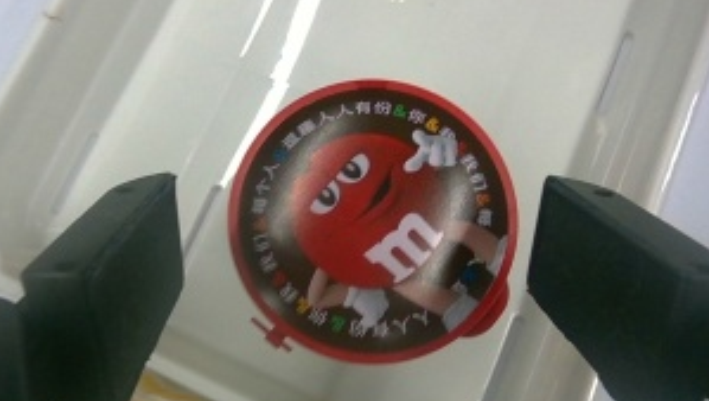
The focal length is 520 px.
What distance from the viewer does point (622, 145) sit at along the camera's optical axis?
0.19 m

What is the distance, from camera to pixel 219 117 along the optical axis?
201 millimetres

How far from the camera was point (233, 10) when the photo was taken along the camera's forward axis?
0.21 meters

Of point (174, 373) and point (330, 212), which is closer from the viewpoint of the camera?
point (330, 212)

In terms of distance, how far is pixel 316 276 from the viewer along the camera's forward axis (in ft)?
0.36

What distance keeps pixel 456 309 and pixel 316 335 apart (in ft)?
0.10

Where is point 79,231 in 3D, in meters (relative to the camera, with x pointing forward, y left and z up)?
(0.080, 0.045, -0.005)

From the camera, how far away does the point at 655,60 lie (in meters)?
0.19

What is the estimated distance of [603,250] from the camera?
0.09 m

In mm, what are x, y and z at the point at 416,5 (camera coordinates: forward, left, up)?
(210, -24, 77)

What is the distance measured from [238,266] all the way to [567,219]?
2.65 inches

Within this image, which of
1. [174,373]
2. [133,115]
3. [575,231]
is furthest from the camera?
[133,115]

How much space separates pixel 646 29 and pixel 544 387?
0.14 meters

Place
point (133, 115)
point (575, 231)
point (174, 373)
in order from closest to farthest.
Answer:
point (575, 231), point (174, 373), point (133, 115)

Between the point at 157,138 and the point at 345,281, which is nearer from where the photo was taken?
the point at 345,281

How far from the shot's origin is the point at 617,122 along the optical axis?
0.20 metres

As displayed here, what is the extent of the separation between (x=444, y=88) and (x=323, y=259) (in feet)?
0.38

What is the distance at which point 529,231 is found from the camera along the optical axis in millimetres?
192

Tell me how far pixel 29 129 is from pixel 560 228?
17.9 cm

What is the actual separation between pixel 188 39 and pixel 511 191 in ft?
0.51

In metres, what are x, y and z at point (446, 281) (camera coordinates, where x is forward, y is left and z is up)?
(0.110, -0.019, -0.017)

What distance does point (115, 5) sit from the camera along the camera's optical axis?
196 mm

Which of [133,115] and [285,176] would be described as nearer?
[285,176]
